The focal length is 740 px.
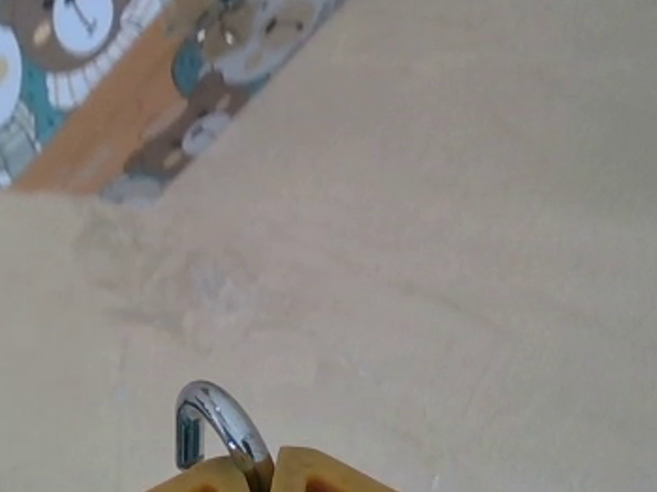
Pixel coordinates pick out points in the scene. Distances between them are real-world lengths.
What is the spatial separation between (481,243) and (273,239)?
7.3 centimetres

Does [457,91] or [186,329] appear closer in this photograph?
[457,91]

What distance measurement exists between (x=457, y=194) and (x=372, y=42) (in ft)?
0.199

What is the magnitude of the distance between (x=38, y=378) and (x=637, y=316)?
9.09 inches

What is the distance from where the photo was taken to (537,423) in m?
0.225

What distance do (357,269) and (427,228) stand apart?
0.089ft

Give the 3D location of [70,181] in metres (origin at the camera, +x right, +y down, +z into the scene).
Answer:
(-0.086, -0.022, 0.239)

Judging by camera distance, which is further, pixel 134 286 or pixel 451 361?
pixel 134 286

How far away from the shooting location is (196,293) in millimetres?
276

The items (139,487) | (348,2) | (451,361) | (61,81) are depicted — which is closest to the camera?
(61,81)

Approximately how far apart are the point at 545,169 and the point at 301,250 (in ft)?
0.278

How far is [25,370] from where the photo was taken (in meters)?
0.309

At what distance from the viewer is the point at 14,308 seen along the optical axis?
0.315 m

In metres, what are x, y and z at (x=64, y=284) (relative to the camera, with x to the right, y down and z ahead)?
(-0.111, 0.016, 0.303)

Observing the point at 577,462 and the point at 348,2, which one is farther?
the point at 348,2

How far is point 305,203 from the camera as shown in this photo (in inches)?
10.23

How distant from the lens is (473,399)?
0.233 meters

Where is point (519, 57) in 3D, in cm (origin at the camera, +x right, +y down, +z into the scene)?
(5.9, -5.8, 23.3)

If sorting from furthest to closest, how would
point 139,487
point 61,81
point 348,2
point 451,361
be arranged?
1. point 139,487
2. point 348,2
3. point 451,361
4. point 61,81

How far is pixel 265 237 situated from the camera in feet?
0.871

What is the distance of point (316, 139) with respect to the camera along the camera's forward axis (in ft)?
0.851

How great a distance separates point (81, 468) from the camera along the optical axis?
11.57 inches

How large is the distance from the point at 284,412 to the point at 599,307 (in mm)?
108
